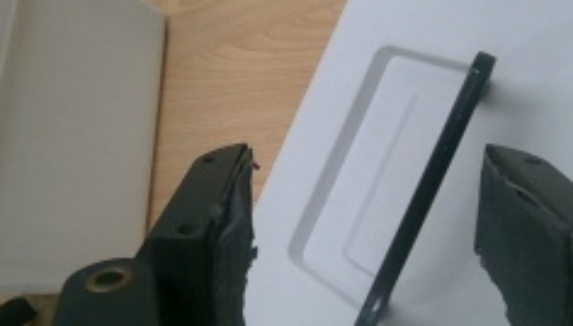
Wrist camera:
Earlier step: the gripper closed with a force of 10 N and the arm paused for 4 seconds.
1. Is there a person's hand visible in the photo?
No, there isn't.
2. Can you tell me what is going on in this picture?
Two dark gripper fingers are positioned on either side of a black bar-shaped handle on a white panel, with a pale object and a tan surface behind.
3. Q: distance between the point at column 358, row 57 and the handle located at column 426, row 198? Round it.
Roughly 10 cm
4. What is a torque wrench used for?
It is used to tighten a bolt or nut to a specific torque.
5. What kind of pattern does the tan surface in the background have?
Wood grain
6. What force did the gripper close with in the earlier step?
The gripper closed with a force of 10 N.
